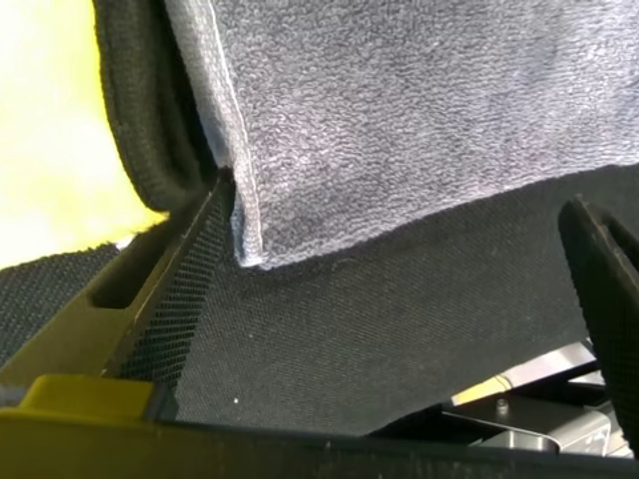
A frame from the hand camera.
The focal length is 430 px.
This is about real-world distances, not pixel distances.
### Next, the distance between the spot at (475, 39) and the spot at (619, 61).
around 62mm

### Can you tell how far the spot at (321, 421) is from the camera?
around 206mm

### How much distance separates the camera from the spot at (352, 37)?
around 110mm

